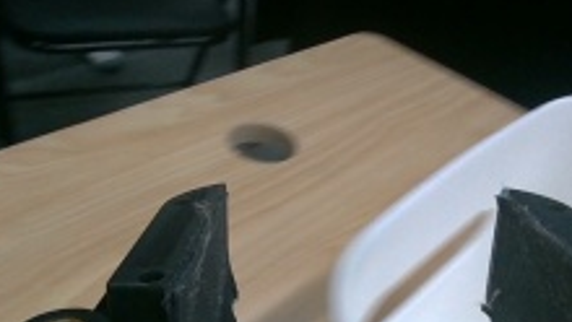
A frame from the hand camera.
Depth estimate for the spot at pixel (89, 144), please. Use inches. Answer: 14.8
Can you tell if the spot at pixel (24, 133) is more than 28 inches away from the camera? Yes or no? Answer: Yes
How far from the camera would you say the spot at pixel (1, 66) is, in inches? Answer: 38.1
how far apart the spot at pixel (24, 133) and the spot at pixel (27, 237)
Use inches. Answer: 43.2
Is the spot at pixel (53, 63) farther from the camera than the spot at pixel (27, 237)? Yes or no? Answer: Yes
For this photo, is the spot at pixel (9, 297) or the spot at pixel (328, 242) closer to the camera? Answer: spot at pixel (9, 297)
